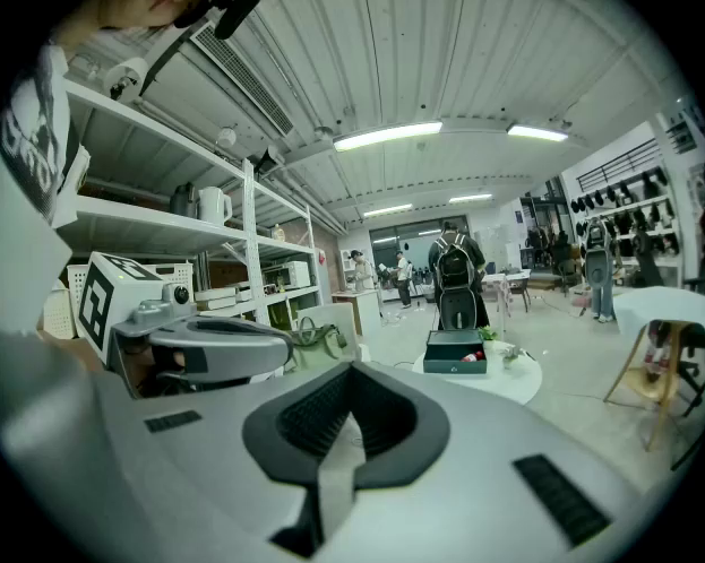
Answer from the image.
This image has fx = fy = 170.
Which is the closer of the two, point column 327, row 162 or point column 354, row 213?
point column 327, row 162
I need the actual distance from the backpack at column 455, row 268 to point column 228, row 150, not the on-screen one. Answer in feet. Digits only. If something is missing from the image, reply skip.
8.4
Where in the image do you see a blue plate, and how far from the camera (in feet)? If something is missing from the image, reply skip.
skip
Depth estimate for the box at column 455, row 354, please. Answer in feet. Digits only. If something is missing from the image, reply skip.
2.1
